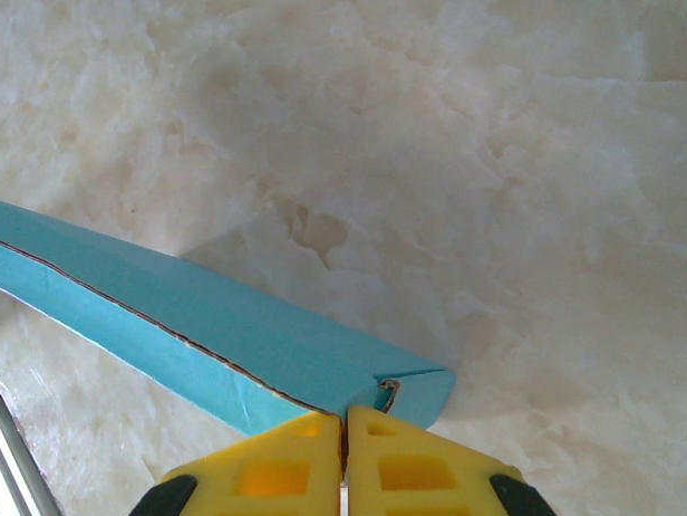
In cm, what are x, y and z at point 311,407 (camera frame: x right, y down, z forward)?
(-0.7, 3.1, 9.0)

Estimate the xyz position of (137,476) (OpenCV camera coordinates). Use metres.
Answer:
(-0.138, 0.146, 0.288)

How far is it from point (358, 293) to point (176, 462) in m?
0.164

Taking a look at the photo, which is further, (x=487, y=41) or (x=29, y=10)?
(x=29, y=10)

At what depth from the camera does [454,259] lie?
23.1cm

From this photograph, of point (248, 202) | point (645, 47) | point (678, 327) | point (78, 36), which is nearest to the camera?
point (678, 327)

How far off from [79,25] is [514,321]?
1.420ft

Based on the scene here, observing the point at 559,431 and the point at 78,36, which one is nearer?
the point at 559,431

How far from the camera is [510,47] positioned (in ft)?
0.774

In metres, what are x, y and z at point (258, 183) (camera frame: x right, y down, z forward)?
(-0.056, -0.048, 0.286)

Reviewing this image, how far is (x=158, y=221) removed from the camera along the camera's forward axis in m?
0.315

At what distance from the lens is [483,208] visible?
0.751 ft

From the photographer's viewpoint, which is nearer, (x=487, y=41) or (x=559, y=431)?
(x=559, y=431)

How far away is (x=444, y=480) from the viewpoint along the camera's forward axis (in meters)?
0.068

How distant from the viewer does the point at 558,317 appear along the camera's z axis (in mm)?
208

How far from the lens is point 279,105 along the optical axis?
289 millimetres

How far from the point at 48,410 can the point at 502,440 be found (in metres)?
0.328

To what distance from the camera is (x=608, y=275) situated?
0.203 metres

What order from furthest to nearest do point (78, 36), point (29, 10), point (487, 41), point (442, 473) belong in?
point (29, 10) > point (78, 36) > point (487, 41) > point (442, 473)

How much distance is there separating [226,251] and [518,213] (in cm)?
17.8

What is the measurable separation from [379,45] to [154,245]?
0.204 m

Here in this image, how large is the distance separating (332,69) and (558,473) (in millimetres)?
254

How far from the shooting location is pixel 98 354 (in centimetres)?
31.8
